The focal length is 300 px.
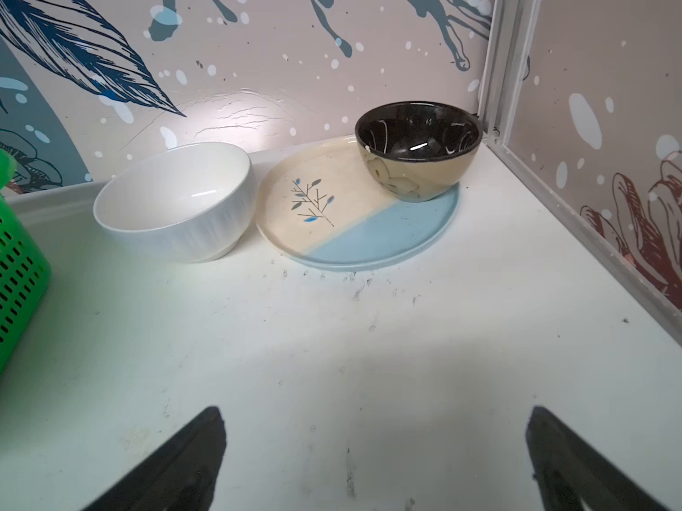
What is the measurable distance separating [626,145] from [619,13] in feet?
0.344

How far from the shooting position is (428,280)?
23.4cm

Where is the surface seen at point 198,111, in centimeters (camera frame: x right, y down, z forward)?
(-18.6, -17.9, 41.8)

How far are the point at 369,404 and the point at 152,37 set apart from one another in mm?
436

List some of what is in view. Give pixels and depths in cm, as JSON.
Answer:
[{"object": "dark bowl", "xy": [417, 148], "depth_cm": 31.0}, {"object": "white bowl", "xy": [177, 204], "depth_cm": 31.6}]

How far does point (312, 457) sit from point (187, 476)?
0.324ft

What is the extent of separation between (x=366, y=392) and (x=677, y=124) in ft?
0.994

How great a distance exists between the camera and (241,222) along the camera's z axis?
26.3 centimetres

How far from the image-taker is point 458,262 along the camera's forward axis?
243mm

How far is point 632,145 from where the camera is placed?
24.4 cm

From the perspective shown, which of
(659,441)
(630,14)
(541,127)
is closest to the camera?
(659,441)

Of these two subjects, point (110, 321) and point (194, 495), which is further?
point (110, 321)

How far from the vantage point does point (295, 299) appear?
0.238 meters

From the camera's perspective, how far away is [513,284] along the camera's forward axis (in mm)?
223

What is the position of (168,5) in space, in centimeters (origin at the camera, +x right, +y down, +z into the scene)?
(-18.7, -25.6, 34.9)

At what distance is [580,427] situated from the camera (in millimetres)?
155

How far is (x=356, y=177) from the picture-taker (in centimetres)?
32.6

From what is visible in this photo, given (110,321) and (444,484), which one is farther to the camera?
(110,321)
